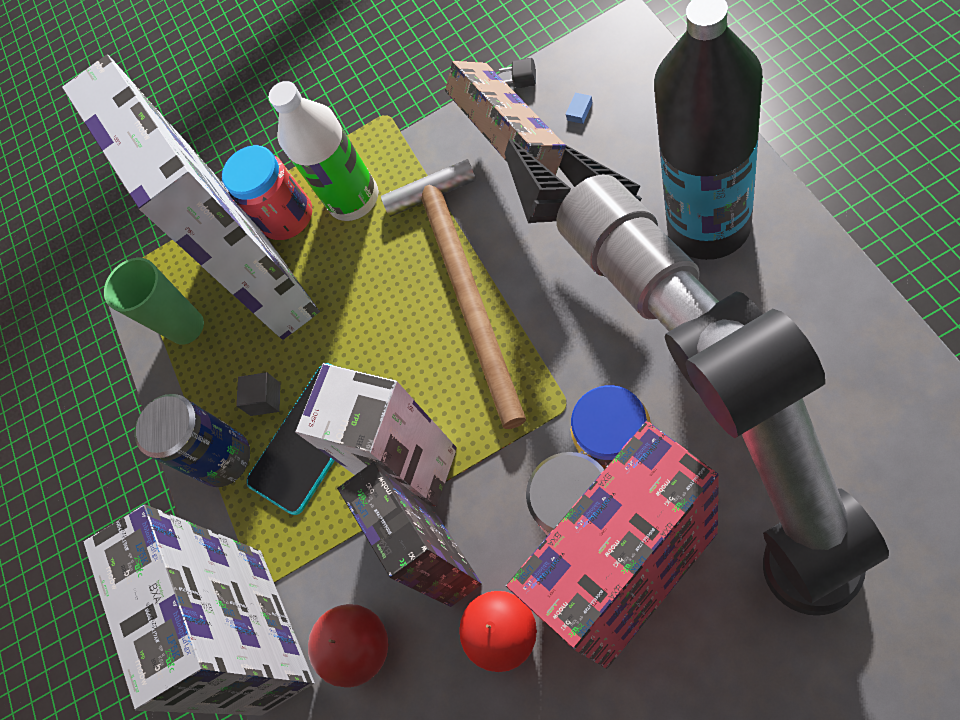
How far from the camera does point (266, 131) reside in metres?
1.98

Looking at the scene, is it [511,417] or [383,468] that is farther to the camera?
[511,417]

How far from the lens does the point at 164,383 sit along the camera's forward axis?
40.59 inches

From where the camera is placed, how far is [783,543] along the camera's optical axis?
67.1 cm

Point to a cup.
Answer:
(158, 306)

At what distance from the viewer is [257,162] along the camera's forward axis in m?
0.98

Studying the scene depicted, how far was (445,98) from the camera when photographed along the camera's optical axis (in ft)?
6.22

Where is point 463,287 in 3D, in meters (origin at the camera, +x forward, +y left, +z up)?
(0.951, 0.018, 0.078)

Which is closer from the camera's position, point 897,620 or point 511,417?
point 897,620

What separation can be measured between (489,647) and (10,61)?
7.254 feet

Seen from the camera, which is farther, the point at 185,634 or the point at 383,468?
the point at 383,468

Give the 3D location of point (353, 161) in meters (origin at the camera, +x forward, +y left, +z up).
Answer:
(0.986, 0.142, 0.222)

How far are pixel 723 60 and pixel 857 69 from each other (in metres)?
1.17

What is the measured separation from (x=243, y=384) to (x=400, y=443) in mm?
271

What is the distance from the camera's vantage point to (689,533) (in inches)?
27.13

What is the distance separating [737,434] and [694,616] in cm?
27.7

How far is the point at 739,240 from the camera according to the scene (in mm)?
907

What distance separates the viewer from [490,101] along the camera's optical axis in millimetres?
928
